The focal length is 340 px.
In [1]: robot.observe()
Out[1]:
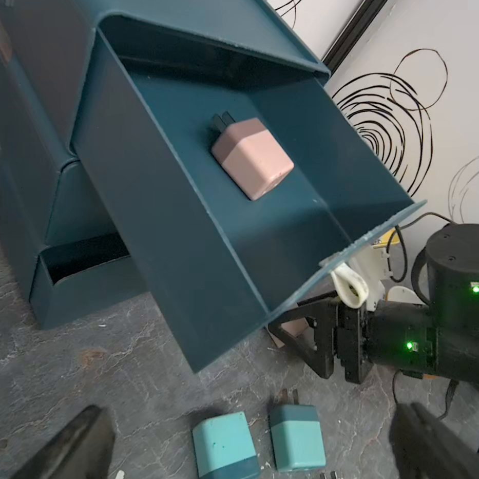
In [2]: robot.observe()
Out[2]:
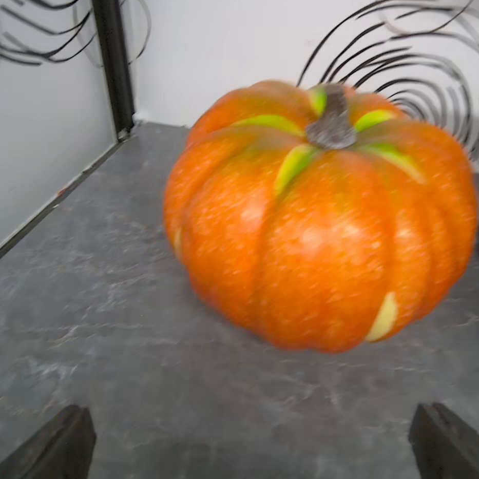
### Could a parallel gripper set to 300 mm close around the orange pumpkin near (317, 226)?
Yep

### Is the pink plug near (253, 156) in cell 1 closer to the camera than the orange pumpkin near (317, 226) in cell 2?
Nope

